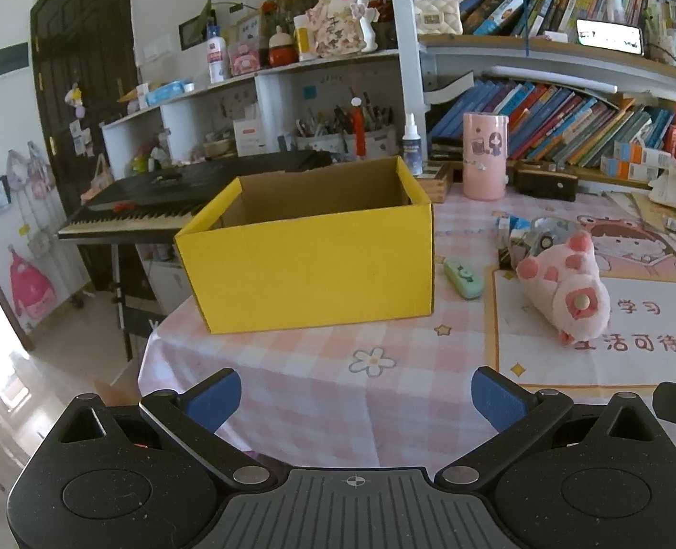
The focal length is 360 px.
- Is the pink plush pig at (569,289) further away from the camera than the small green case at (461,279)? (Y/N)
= N
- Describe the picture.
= A gripper faces a table with a pink checked cloth, holding an open yellow box, a pink plush toy and a small green object, with a keyboard and bookshelves behind.
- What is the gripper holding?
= Nothing; its jaws are open and empty.
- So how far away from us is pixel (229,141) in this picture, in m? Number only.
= 1.091
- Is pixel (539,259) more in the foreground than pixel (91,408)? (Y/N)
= N
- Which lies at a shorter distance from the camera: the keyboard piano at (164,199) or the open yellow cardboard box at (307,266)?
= open yellow cardboard box
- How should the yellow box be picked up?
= Grip one of its thin upper walls gently, so the cardboard doesn't bend or crush.
